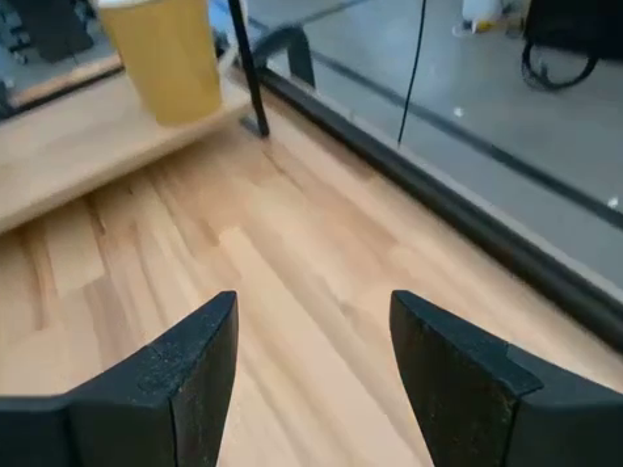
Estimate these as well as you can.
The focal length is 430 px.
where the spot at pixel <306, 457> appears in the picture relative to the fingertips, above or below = below
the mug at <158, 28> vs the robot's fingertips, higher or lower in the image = higher
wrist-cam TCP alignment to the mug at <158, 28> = 0.11 m left and 0.09 m up
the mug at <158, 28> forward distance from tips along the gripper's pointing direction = 0.30 m
